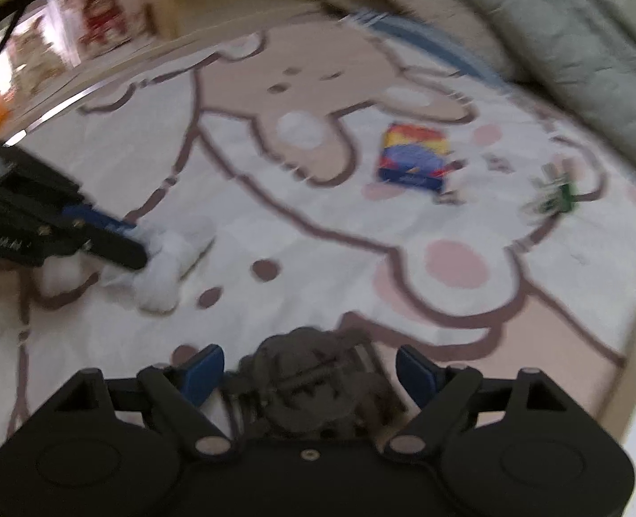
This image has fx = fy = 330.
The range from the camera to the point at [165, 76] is 36.8cm.
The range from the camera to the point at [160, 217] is 25.2cm.
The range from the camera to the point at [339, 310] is 20.0cm.
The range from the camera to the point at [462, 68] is 42.3cm.
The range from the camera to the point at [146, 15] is 50.4cm.
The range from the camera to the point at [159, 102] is 34.0cm.
